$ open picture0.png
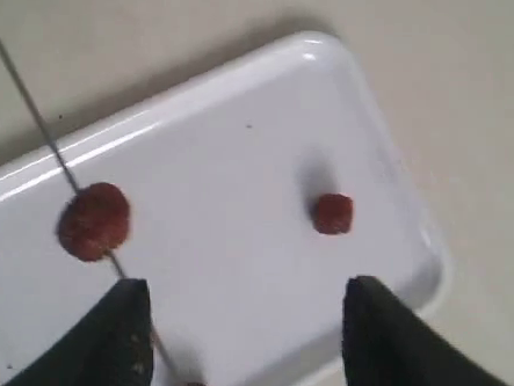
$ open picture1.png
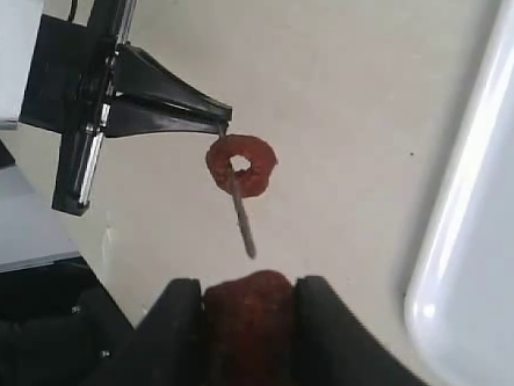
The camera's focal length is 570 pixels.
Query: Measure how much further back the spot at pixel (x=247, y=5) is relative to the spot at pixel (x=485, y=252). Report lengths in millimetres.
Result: About 131 mm further away.
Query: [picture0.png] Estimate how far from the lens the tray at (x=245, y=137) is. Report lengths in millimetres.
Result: It's about 346 mm away.
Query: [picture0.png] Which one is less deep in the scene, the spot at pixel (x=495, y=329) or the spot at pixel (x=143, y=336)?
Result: The spot at pixel (x=143, y=336) is closest.
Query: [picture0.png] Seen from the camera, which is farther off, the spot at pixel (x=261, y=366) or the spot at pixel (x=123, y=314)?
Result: Probably the spot at pixel (x=261, y=366).
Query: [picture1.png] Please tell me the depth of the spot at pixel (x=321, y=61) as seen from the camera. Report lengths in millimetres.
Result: Somewhere near 378 mm.
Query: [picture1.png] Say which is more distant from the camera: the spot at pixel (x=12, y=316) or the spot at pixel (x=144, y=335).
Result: The spot at pixel (x=12, y=316), by depth.
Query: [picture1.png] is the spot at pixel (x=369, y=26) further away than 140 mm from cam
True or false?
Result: true
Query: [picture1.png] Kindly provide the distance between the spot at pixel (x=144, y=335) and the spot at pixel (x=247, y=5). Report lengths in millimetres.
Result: ~377 mm
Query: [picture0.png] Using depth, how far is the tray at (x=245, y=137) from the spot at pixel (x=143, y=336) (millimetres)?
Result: Looks like 245 mm.
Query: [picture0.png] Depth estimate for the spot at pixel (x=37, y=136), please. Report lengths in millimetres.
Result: 322 mm, roughly.
